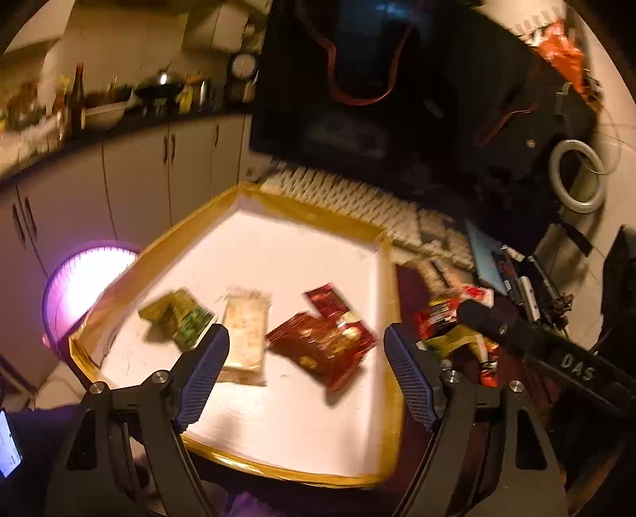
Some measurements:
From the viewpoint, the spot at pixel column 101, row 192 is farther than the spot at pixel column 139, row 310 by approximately 0.514 m.
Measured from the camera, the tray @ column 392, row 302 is 0.221 m away.
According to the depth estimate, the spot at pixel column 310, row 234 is 0.351 m from the camera.
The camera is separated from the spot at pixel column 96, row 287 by 0.389 m.
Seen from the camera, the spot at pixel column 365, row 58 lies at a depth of 0.298 m.
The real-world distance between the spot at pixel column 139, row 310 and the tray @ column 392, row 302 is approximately 0.221 m.
